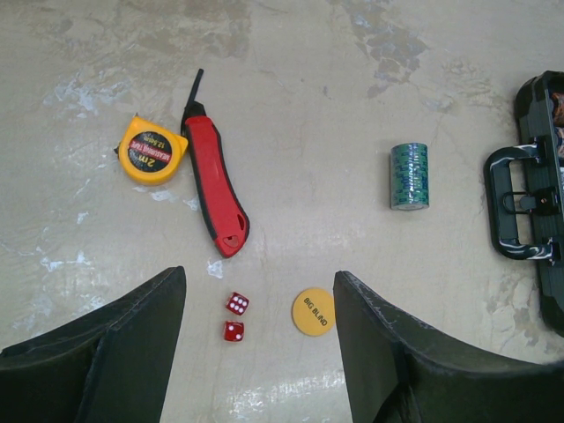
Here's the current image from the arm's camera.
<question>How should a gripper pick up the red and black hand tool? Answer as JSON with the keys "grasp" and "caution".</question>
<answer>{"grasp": "close the fingers across the middle of the red handle", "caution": "keep clear of the thin dark end, which may be sharp"}</answer>
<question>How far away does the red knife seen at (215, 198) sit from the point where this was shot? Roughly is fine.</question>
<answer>about 0.37 m</answer>
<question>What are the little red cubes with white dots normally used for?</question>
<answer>Rolling numbers in games</answer>
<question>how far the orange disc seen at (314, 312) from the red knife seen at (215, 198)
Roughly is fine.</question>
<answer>about 0.15 m</answer>
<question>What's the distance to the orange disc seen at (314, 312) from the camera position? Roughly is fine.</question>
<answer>about 0.39 m</answer>
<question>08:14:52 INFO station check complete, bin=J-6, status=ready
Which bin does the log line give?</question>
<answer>J-6</answer>
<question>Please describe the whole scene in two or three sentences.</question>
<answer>Several small objects are spread out on a worn, patchy grey surface, including a yellow tape measure, a red and black hand tool, a green cylinder, two red dice and a flat yellow-orange disc. A black item with a handle is partly visible at the right edge. Two dark gripper fingers reach in from the bottom.</answer>
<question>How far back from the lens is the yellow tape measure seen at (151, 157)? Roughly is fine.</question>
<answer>about 0.35 m</answer>
